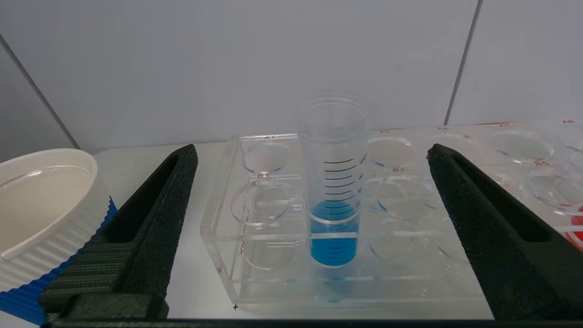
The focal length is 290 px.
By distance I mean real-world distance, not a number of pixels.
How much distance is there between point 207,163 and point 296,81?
0.131m

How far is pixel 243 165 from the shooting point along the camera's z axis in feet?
0.961

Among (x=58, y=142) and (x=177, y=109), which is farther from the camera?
(x=58, y=142)

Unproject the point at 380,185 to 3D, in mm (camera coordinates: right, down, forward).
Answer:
(79, 20, 251)

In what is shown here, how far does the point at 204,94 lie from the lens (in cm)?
28.8

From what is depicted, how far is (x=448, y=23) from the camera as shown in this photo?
237 mm

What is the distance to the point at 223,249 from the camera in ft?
0.740

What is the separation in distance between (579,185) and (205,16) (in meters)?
0.325

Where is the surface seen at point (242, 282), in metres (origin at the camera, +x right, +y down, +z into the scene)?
(-0.032, 0.083, 0.203)

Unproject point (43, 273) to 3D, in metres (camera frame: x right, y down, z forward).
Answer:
(-0.119, 0.054, 0.141)

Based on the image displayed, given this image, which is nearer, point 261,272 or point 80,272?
point 80,272

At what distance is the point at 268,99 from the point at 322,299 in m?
0.185

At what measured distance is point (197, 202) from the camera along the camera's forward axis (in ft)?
0.914

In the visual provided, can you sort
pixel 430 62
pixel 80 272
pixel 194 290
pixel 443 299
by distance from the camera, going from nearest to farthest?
pixel 80 272 < pixel 443 299 < pixel 194 290 < pixel 430 62

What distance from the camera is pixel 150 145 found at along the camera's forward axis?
1.093 ft

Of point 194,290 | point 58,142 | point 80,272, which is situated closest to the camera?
point 80,272

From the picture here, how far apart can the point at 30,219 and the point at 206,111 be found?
6.70 inches

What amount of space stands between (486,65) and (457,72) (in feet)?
0.082

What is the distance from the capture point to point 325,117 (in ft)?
0.978

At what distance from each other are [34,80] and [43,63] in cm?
2.6

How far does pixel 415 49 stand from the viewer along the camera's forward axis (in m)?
0.251

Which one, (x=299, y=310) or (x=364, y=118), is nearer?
(x=299, y=310)

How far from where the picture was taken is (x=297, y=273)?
0.204 meters
